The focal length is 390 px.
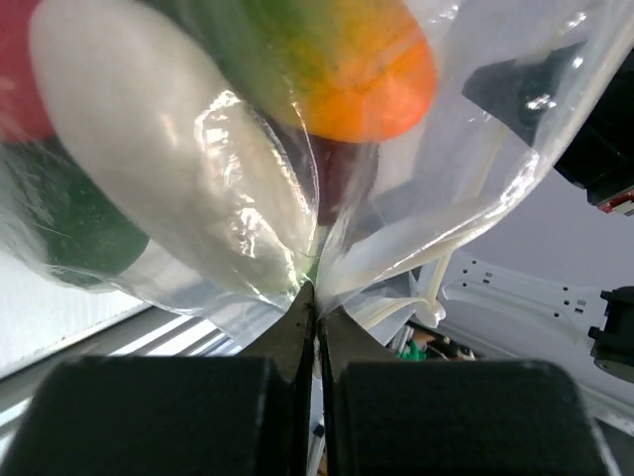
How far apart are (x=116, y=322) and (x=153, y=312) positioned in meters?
0.031

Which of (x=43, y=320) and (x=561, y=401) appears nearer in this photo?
(x=561, y=401)

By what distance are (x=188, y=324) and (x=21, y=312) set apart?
0.139 metres

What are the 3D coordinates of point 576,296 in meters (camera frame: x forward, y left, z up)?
(0.444, -0.298, -0.073)

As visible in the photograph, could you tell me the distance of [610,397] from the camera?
70.1 cm

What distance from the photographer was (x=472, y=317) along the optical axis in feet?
2.826

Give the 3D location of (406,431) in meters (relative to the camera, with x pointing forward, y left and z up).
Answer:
(0.029, -0.007, -0.015)

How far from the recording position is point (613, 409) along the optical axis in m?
0.678

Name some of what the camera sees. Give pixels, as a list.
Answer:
- zip-top bag (396, 238)

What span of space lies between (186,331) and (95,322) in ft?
0.307

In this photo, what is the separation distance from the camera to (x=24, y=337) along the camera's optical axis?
0.211 meters

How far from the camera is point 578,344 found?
43.1 cm

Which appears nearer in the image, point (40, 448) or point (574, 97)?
point (40, 448)

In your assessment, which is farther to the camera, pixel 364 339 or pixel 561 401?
pixel 364 339

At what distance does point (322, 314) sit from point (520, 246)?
2.526 ft

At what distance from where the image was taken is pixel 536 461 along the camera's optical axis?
0.028 m

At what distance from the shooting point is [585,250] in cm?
69.2

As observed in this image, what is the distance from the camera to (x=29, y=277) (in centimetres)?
20.2
